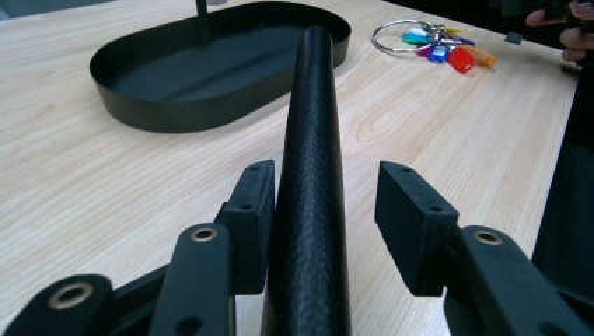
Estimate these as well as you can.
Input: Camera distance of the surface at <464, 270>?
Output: About 64mm
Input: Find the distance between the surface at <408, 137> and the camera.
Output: About 267mm
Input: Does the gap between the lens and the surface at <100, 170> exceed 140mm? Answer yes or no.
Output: Yes
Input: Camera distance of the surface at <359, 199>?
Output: About 212mm
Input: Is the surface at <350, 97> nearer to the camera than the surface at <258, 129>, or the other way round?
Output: The surface at <258, 129>
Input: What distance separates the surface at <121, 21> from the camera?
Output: About 410mm
